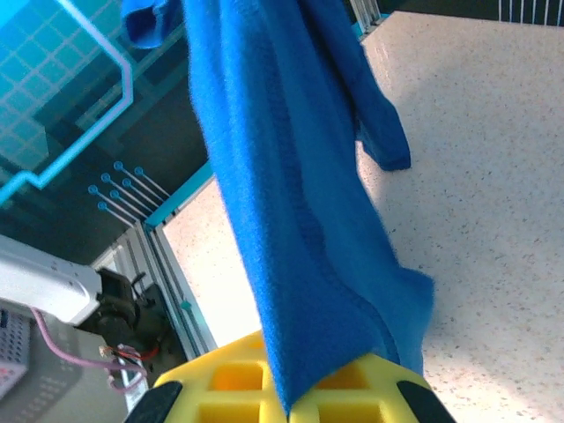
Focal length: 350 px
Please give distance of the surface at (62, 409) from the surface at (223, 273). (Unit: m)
The distance is about 0.368 m.
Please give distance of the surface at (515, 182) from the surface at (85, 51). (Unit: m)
The distance is about 0.697 m.
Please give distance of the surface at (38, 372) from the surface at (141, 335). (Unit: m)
The distance is about 0.344 m.
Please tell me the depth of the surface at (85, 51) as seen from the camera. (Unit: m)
Its depth is about 0.594 m.
